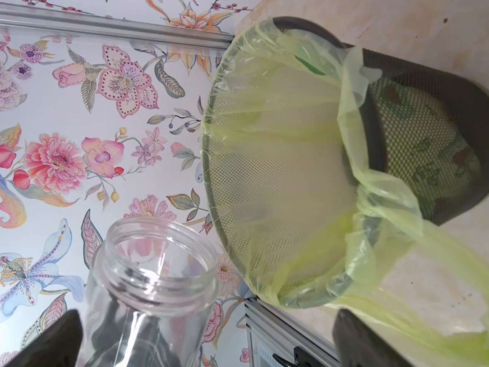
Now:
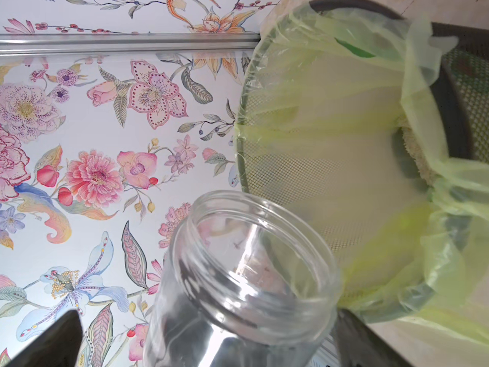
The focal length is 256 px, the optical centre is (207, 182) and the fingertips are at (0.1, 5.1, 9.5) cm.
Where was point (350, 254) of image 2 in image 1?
[296, 249]
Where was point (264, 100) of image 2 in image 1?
[230, 102]
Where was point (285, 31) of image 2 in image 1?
[251, 40]
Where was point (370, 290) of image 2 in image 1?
[308, 280]
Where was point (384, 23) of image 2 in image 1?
[329, 49]
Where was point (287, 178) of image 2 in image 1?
[248, 177]
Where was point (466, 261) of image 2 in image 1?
[377, 255]
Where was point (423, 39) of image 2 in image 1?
[356, 67]
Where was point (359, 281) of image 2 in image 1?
[300, 272]
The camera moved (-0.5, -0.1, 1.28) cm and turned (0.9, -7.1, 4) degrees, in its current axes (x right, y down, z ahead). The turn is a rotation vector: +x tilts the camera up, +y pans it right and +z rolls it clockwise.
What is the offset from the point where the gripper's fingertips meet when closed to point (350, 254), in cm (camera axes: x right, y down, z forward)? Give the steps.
In image 1: (296, 249)
Lens distortion: small, but non-square pixels can throw off triangulation
Estimated depth ≈ 27.4 cm
Right of the camera ≈ 15.5 cm
Down from the camera ≈ 7.1 cm
Offset = (right, down, depth) - fingertips = (15.5, 7.1, 27.4) - (0.1, 5.1, 9.5) = (15.4, 2.0, 17.9) cm
If I closed now, would that point be between the fingertips? no
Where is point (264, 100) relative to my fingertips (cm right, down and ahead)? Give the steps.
In image 1: (230, 102)
Lens distortion: small
Without the rotation = (230, 102) rotated by (-0.9, 7.1, -4) degrees = (257, 102)
Parallax in x = 257 - 264 = -7 px, too small to triangulate
Estimated depth ≈ 28.4 cm
Right of the camera ≈ 6.3 cm
Down from the camera ≈ -8.5 cm
Offset = (right, down, depth) - fingertips = (6.3, -8.5, 28.4) - (0.1, 5.1, 9.5) = (6.2, -13.6, 18.9) cm
If I closed now, would that point be between the fingertips? no
